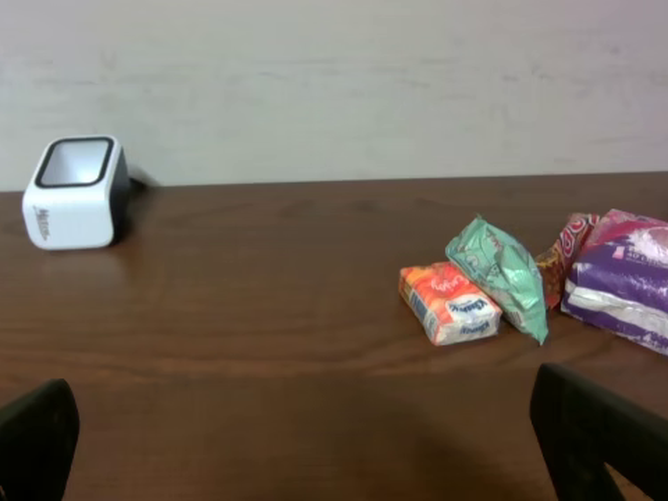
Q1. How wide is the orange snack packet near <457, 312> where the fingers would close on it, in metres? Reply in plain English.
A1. To fit around the orange snack packet near <457, 312>, the fingers should spread 0.053 m.

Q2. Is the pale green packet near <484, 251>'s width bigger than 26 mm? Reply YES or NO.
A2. YES

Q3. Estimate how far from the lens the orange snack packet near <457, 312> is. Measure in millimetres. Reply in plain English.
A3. The estimated depth of the orange snack packet near <457, 312> from the camera is 340 mm.

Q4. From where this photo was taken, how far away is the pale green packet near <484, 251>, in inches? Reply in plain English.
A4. Measured from the camera, the pale green packet near <484, 251> is 14.8 in away.

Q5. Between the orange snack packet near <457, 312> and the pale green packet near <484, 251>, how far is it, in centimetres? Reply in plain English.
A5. The distance of the pale green packet near <484, 251> from the orange snack packet near <457, 312> is about 6.8 cm.

